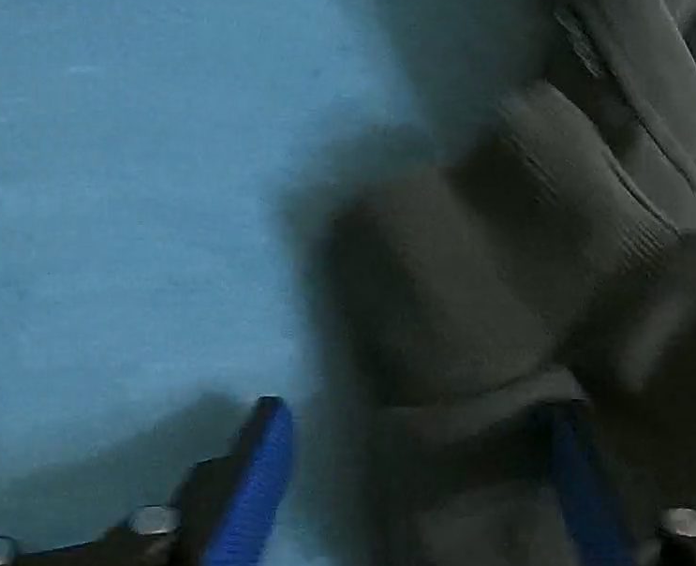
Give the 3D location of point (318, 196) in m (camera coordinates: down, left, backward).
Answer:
(-0.022, 0.008, -0.148)

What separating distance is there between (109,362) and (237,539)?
52mm

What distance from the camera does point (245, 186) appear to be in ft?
0.453

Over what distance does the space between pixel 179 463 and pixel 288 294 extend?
0.048 metres

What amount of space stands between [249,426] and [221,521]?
0.028 metres

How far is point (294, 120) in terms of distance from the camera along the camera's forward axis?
0.484 feet

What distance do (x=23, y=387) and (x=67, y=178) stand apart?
46 mm

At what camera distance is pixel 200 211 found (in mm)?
131

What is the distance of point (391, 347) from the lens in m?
0.127

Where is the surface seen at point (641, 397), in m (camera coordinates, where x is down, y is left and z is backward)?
(0.026, -0.064, -0.113)

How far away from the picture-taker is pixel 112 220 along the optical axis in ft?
0.394

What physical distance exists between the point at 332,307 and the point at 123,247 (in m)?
0.054

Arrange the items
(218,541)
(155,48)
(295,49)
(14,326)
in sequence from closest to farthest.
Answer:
(218,541) < (14,326) < (155,48) < (295,49)

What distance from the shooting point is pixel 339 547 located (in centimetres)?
13.4

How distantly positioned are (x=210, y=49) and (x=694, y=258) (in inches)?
5.09

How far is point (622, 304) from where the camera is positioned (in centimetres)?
11.5

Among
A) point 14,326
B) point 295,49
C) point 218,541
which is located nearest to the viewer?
point 218,541

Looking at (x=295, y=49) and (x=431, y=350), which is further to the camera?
(x=295, y=49)

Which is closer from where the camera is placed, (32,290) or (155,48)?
(32,290)

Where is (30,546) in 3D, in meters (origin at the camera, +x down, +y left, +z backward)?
(0.056, 0.069, -0.099)

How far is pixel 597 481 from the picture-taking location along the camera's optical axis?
3.27 inches

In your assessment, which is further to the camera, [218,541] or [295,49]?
[295,49]

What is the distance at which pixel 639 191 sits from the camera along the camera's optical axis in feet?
0.391
